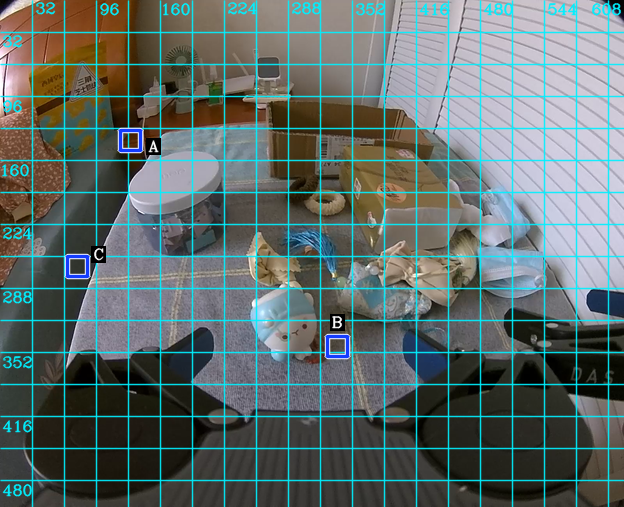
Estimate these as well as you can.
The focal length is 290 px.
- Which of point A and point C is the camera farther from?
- Looks like point A.
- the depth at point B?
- Roughly 22.5 cm.
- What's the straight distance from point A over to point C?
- About 35.0 cm.
